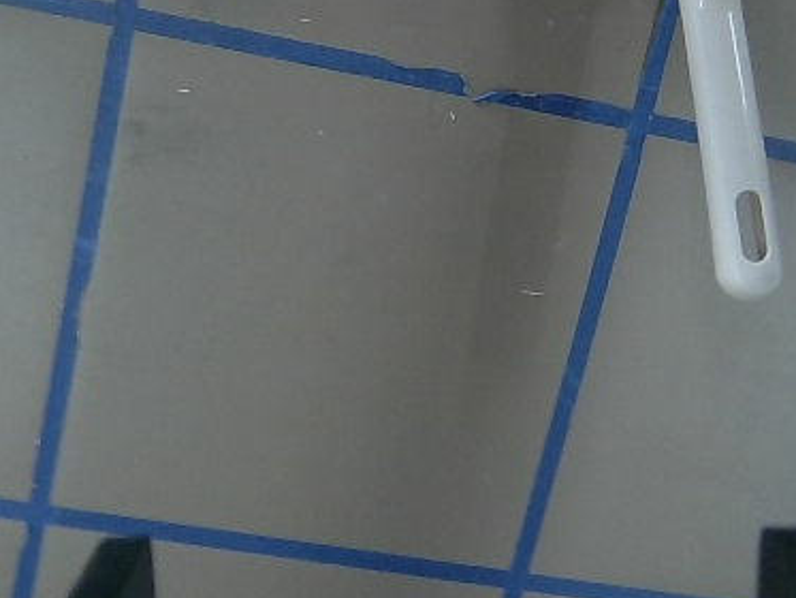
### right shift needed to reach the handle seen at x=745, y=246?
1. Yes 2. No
1

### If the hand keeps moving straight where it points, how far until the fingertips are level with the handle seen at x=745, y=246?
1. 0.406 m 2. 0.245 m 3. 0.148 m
2

